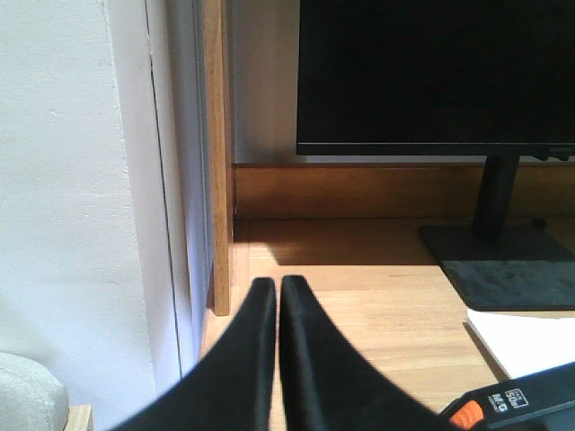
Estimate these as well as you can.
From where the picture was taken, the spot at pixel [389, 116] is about 44 cm away.
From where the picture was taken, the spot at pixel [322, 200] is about 66 cm away.
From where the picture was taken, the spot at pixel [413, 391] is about 38 cm away.
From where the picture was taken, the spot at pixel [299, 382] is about 7 cm away.
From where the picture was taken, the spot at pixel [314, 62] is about 42 cm away.
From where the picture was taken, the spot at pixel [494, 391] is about 31 cm away.
